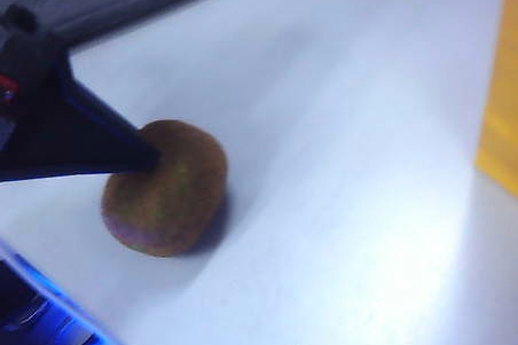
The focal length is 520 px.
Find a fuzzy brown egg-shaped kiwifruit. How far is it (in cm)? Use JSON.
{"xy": [158, 211], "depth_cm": 25.0}
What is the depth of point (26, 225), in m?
0.312
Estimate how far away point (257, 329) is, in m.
0.248
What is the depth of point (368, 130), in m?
0.305
